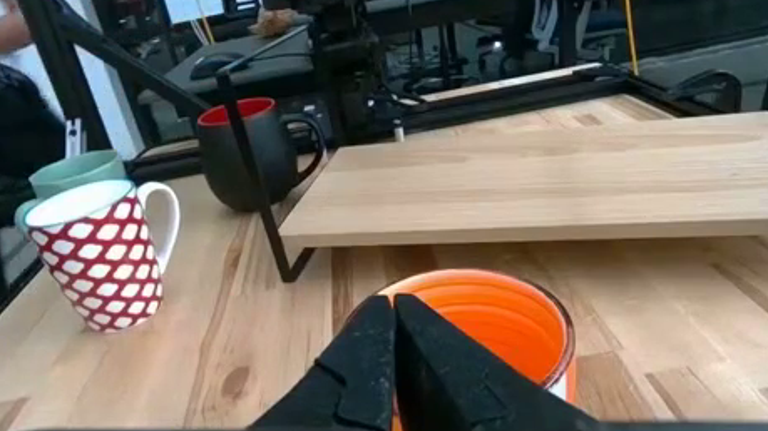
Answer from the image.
(1) How deep is the orange mug relative to the fingertips, in the gripper's pointing direction, in cm? Round it. Return JSON.
Solution: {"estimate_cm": 11}
(2) Sideways, where's the orange mug compared to the fingertips, in cm? Round it. Return JSON. Count left as positive.
Solution: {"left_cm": -6}
